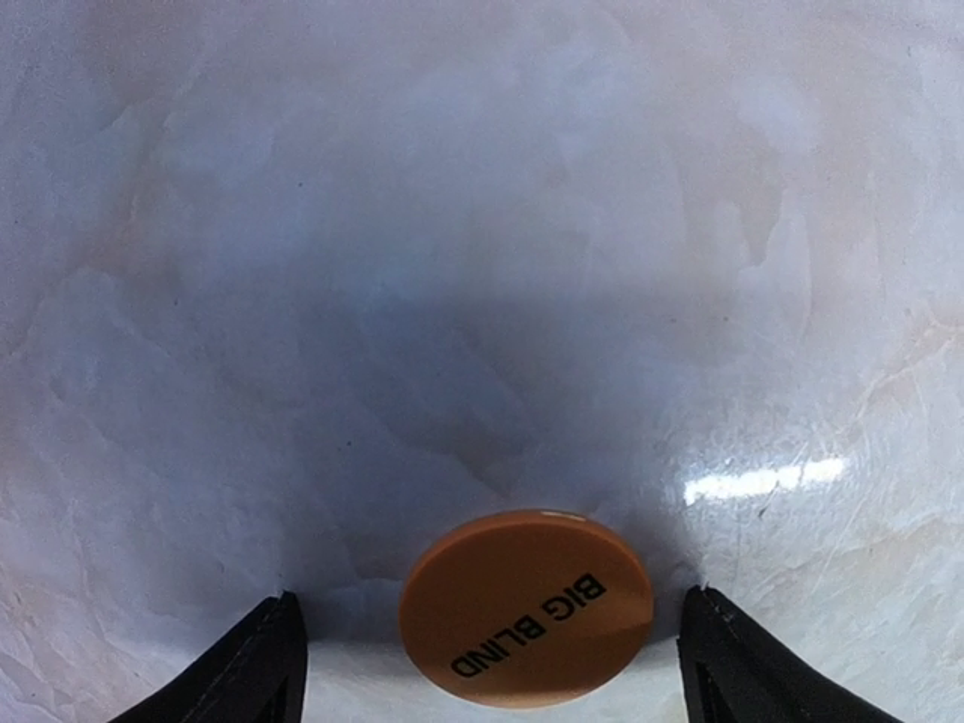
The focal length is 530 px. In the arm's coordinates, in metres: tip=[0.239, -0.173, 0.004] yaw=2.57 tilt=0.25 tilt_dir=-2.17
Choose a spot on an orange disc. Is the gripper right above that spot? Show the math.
Orange disc: at (527, 606)
Going straight down, the gripper lands at: (490, 625)
Error right in the picture ≈ 0.006 m
Error up in the picture ≈ 0.007 m
Picture right, in the arm's axes = (cos(yaw), sin(yaw)) = (cos(2.57), sin(2.57)) = (-0.841, 0.541)
Picture up, in the arm's axes = (-sin(yaw), cos(yaw)) = (-0.541, -0.841)
Move = error right × picture right + error up × picture up = 0.006 × (-0.841, 0.541) + 0.007 × (-0.541, -0.841) = (-0.009, -0.003) m
Target = tip + move = (0.239, -0.173) + (-0.009, -0.003) = (0.230, -0.176) m
Distance to move = √((-0.009)² + (-0.003)²) = 0.009 m
Lined up (within 0.02 m)? 0.009 < 0.02, so yes
